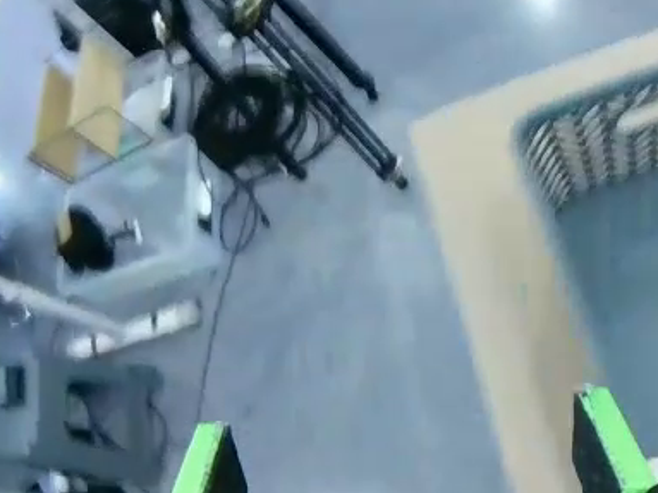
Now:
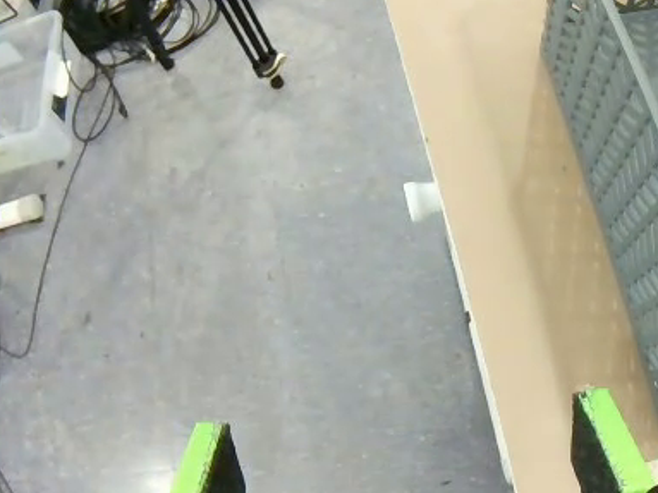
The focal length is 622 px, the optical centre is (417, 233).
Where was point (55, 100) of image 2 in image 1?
[200, 216]
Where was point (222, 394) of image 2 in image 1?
[373, 474]
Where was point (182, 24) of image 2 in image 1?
[310, 136]
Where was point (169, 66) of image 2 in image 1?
[302, 176]
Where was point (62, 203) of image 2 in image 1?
[217, 308]
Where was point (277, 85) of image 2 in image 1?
[402, 186]
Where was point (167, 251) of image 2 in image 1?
[316, 348]
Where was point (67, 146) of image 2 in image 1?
[217, 257]
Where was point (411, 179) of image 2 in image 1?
hidden
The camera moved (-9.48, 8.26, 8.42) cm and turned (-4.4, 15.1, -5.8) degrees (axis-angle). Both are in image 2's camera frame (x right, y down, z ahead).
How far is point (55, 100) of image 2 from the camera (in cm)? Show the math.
Match in image 1: (200, 216)
Lens distortion: too large to triangulate
Depth ≈ 131.1 cm
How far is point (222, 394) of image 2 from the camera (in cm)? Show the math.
Match in image 1: (373, 474)
Lens distortion: too large to triangulate
Depth ≈ 117.9 cm
